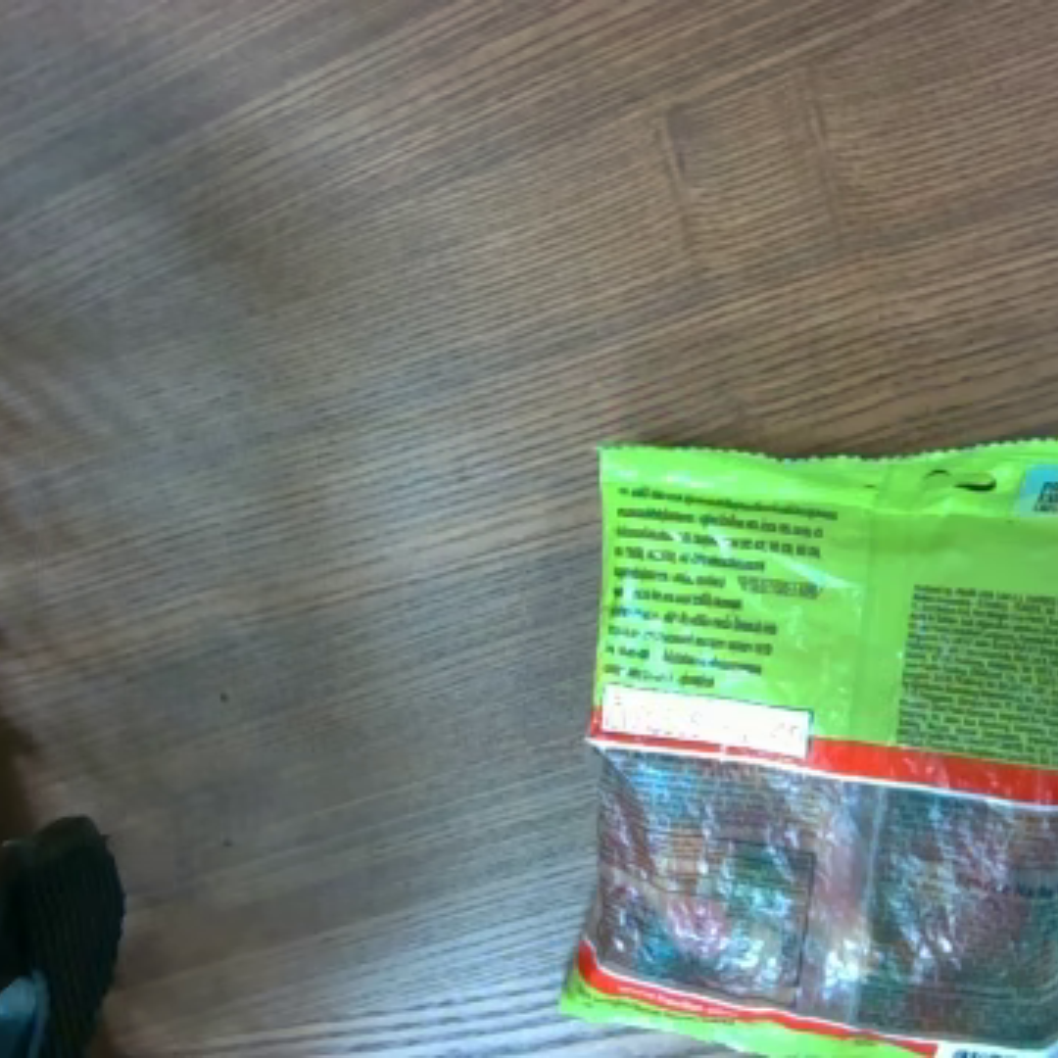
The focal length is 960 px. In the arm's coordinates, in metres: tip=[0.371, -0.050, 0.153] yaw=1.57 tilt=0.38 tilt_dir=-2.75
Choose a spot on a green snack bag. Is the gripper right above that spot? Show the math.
Green snack bag: at (894, 618)
Where the gripper would land: (684, 616)
Offset right in the image: about 0.048 m
Offset up in the image: about 0.001 m
Image right, in the arm's axes = (cos(yaw), sin(yaw)) = (cos(1.57), sin(1.57)) = (0.001, 1.000)
Image up, in the arm's axes = (-sin(yaw), cos(yaw)) = (-1.000, 0.001)
Move = offset right * image right + offset up * image up = 0.048 * (0.001, 1.000) + 0.001 * (-1.000, 0.001) = (-0.001, 0.048) m
Target = tip + move = (0.371, -0.050) + (-0.001, 0.048) = (0.370, -0.002) m
Distance to move = sqrt((-0.001)^2 + 0.048^2) = 0.048 m
Lined up (within 0.02 m)? 0.048 >= 0.02, so no
